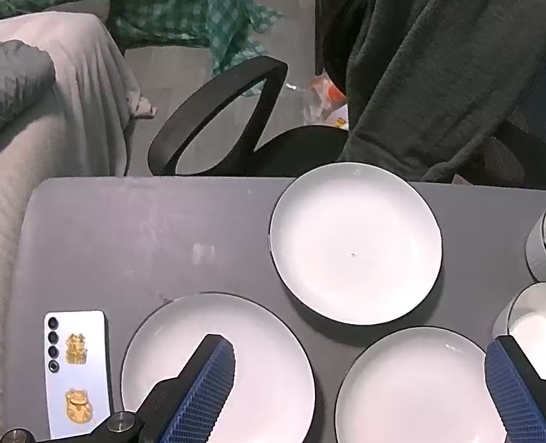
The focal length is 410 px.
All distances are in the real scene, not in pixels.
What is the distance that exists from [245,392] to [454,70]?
502 millimetres

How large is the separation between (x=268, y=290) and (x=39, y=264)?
255 mm

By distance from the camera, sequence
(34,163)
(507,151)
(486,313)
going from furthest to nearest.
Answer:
(34,163) > (507,151) > (486,313)

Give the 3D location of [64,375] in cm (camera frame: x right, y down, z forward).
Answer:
(-21.0, 14.4, 33.9)

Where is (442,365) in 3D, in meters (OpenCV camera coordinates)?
(0.155, 0.137, 0.341)

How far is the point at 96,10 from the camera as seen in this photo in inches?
47.73

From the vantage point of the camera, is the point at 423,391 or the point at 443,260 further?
the point at 443,260

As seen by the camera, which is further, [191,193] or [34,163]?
[34,163]

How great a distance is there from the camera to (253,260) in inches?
15.88

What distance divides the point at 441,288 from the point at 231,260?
0.714 feet

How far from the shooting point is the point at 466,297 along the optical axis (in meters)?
0.39

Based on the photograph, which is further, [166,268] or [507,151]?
[507,151]

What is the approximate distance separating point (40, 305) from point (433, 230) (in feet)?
1.36

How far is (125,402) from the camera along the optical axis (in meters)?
0.32

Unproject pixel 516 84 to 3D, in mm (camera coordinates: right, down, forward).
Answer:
(332, -198, 472)

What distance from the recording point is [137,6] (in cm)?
131.4

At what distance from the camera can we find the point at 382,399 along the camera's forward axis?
0.33 metres

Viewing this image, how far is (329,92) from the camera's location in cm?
117.8

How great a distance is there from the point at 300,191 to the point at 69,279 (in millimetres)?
260

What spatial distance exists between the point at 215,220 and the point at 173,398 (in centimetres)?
33.7

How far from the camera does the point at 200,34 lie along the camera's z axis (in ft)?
4.65

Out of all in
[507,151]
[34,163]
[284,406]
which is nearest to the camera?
[284,406]

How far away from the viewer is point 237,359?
0.35 meters
